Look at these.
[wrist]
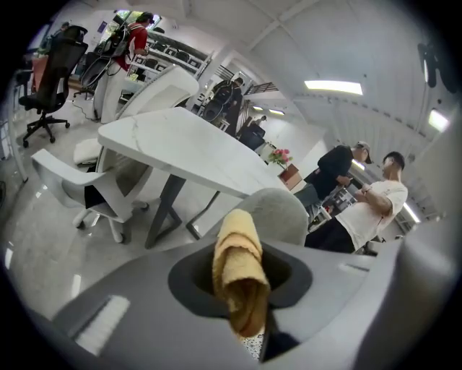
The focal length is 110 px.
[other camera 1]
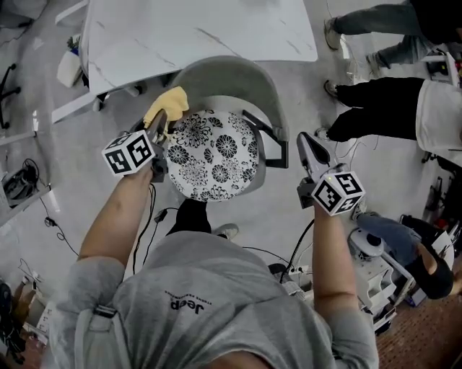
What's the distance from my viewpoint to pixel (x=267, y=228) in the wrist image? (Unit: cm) 23.1
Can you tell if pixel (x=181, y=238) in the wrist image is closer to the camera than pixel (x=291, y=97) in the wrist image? yes
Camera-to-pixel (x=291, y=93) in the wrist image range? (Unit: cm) 259.9
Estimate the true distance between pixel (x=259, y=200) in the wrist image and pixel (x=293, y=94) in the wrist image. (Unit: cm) 416.4
